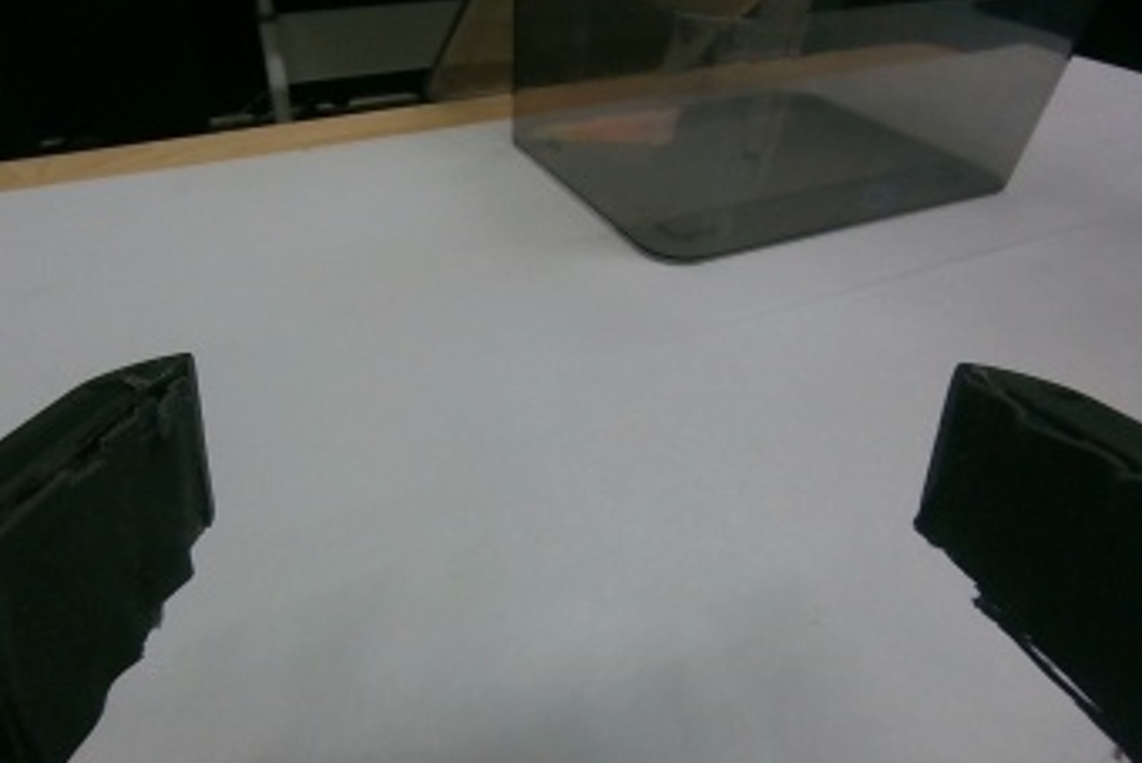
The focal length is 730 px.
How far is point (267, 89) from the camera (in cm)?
158.9
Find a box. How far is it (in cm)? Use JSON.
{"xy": [770, 99], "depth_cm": 27.2}
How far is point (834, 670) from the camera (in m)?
0.167
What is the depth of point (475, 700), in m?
0.161
